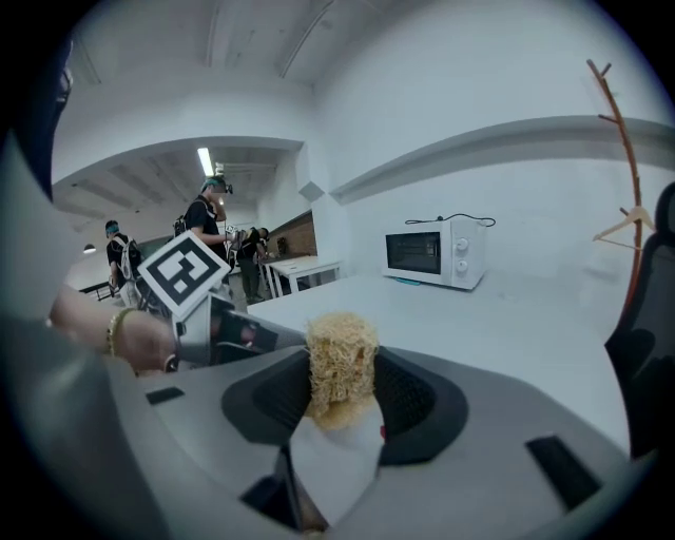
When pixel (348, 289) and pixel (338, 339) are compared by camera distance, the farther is pixel (348, 289).
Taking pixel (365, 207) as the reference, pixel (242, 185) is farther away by 103.3 inches.
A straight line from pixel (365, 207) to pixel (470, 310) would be 50.6 inches long.
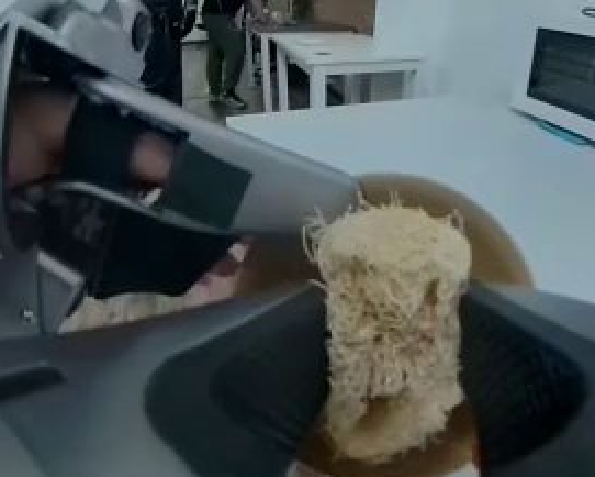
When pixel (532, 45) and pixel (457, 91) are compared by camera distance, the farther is pixel (457, 91).
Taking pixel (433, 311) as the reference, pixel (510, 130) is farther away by 17.8 inches.
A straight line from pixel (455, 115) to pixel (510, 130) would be 5.1 inches long.
